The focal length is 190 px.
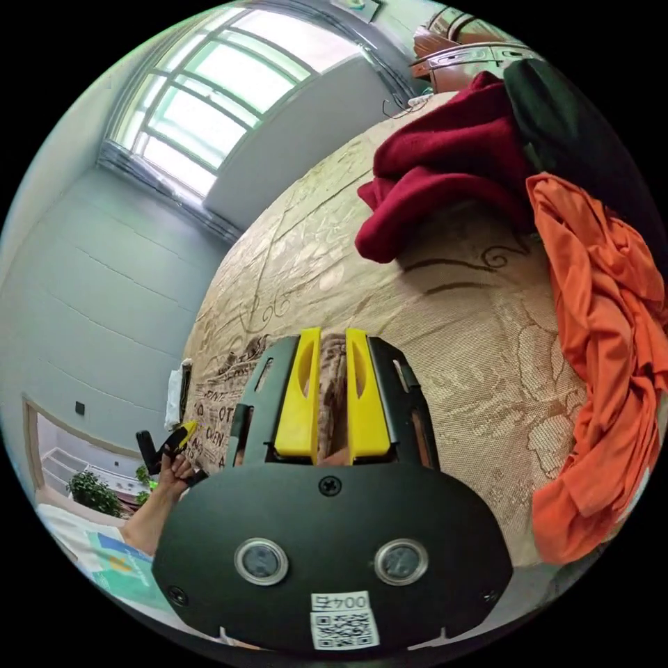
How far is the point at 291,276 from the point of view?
60.4 centimetres

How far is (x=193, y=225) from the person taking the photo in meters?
2.16

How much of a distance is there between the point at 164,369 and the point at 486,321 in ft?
8.89

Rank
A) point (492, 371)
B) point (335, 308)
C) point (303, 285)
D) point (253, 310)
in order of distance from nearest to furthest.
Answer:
point (492, 371) → point (335, 308) → point (303, 285) → point (253, 310)

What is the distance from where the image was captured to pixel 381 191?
1.217 feet

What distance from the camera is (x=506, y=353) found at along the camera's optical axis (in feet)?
0.59

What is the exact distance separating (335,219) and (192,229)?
2.98 metres

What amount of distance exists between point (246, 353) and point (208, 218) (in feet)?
9.47

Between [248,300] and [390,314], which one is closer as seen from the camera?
[390,314]

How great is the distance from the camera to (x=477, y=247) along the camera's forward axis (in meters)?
0.25

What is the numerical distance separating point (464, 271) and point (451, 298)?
54mm

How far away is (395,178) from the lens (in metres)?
0.35

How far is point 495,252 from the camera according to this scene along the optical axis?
227 mm

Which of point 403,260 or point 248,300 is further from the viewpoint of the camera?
point 248,300

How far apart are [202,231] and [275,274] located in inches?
111.33

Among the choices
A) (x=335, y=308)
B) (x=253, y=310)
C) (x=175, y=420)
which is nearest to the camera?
(x=335, y=308)

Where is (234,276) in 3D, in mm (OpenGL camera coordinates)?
(-669, 418, -1133)

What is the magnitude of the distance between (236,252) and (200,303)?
1223 millimetres

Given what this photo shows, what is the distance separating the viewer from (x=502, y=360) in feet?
0.60

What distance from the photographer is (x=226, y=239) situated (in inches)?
99.05

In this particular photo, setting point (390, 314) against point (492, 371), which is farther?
point (390, 314)

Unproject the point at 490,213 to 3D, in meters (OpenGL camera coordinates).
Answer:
(0.286, 0.236, -0.249)

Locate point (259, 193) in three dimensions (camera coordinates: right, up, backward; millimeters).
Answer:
(-991, 1881, -1969)
